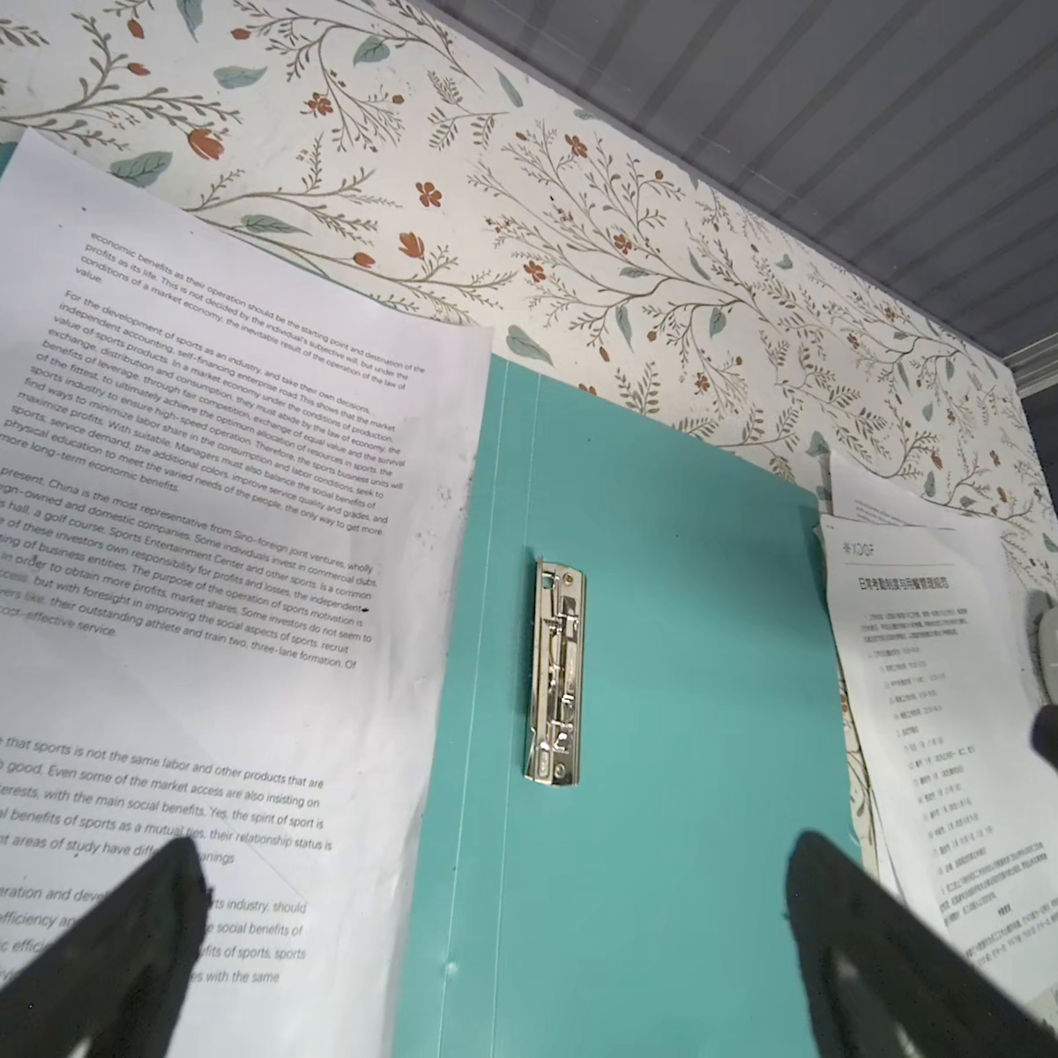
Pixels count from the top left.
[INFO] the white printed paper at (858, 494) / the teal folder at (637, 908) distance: 34cm
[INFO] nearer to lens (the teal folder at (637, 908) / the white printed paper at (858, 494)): the teal folder
